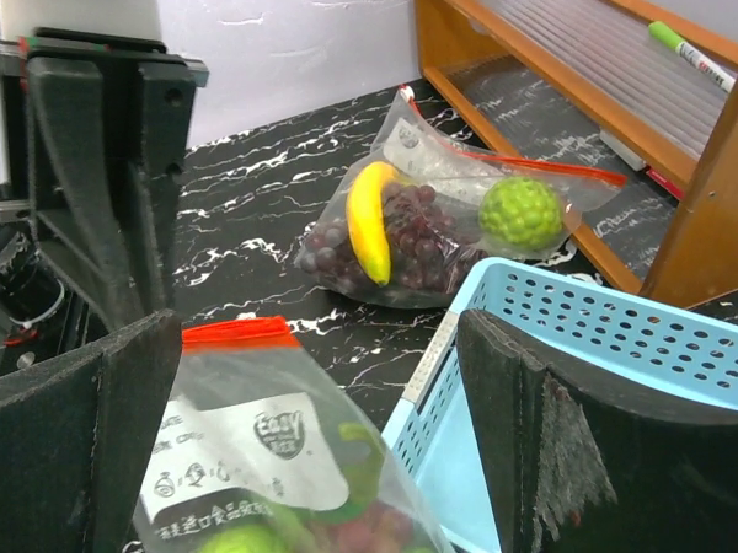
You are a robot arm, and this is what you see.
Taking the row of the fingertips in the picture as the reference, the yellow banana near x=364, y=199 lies above it.
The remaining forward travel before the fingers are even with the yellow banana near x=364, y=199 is 26.1 centimetres.
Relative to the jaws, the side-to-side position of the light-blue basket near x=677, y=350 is 25.6 centimetres to the right.
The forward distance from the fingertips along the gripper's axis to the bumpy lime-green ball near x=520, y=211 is 23.2 centimetres.
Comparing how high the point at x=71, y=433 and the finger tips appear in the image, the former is lower.
